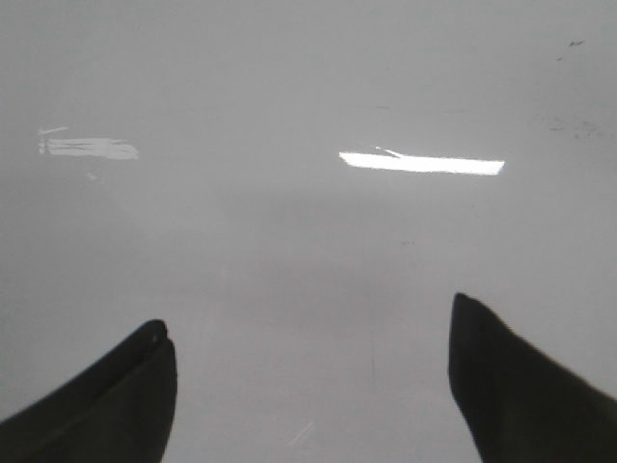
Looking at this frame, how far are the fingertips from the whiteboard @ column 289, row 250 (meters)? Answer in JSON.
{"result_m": 0.246}
